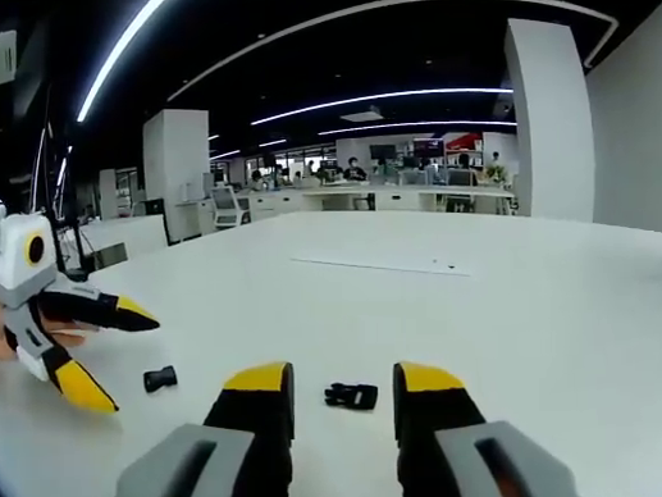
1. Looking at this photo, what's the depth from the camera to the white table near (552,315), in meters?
0.192 meters
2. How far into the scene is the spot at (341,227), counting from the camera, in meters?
0.704 meters
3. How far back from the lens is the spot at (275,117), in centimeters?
500.0 centimeters
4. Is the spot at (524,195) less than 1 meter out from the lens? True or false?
False
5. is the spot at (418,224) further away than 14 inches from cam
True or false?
True
